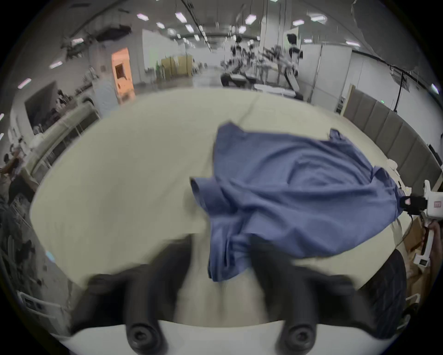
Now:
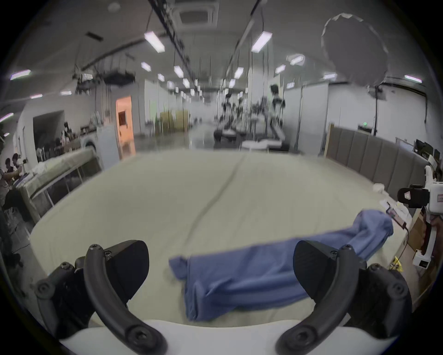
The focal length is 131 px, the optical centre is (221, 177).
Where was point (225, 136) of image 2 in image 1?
[234, 81]
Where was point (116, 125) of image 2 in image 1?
[114, 78]
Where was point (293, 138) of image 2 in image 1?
[307, 93]
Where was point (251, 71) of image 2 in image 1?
[265, 20]
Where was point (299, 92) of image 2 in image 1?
[318, 48]
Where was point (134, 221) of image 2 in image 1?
[134, 155]
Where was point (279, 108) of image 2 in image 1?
[296, 58]
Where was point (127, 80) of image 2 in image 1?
[123, 32]
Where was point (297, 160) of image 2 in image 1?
[315, 109]
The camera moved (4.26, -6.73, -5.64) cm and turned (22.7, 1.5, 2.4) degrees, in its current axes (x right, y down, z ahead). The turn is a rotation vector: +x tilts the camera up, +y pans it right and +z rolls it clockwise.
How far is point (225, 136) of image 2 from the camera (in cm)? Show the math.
Match in image 1: (234, 81)
Lens distortion: too large to triangulate
Depth ≈ 373.8 cm
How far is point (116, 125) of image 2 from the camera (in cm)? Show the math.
Match in image 1: (114, 78)
Lens distortion: too large to triangulate
Depth ≈ 544.3 cm
